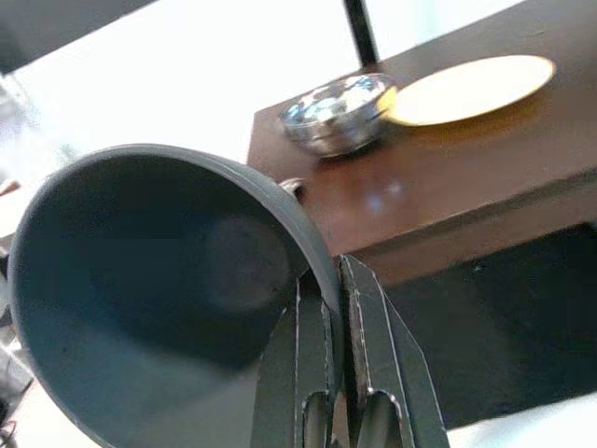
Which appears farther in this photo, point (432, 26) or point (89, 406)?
point (432, 26)

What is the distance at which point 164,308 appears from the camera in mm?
132

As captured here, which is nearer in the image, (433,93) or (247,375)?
(247,375)

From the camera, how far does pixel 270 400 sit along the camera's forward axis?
0.061 metres

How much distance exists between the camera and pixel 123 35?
0.851 meters

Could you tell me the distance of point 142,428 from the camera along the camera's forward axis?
108 mm

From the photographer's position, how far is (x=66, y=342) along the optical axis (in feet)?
0.351

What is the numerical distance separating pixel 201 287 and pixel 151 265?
0.064ft

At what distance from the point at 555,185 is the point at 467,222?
73mm

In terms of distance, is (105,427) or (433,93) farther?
(433,93)

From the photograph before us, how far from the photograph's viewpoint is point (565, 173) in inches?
12.06

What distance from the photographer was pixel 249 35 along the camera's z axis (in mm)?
870

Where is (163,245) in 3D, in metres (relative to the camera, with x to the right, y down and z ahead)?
(-0.047, 0.007, 0.129)

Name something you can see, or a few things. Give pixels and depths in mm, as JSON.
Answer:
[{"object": "dark grey cup", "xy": [159, 290], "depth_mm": 132}]

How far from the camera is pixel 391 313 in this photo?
0.074m

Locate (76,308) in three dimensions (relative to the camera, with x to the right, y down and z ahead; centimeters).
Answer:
(-6.7, 2.5, 11.1)

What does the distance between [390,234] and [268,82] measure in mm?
707

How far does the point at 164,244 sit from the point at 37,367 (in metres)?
0.049
